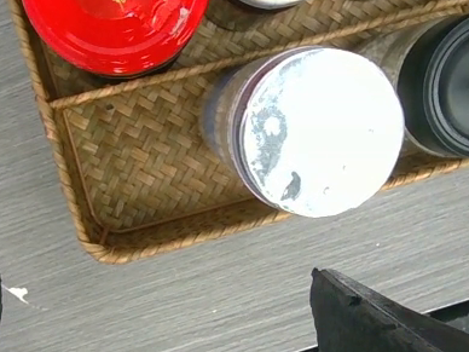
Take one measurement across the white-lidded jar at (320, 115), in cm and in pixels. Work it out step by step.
True span ≈ 5.7 cm
Endpoints: (247, 184), (375, 64)
Span in the image = sqrt((375 - 247)^2 + (184 - 64)^2) = 175 px
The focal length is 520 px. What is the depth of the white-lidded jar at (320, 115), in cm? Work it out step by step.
Depth = focal length * true span / span in the image = 520 * 5.7 / 175 = 16.9 cm
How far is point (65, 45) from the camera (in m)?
0.179
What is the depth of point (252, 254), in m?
0.340
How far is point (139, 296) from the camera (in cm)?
34.5
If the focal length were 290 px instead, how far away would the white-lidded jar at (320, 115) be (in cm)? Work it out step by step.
Depth = focal length * true span / span in the image = 290 * 5.7 / 175 = 9.4 cm
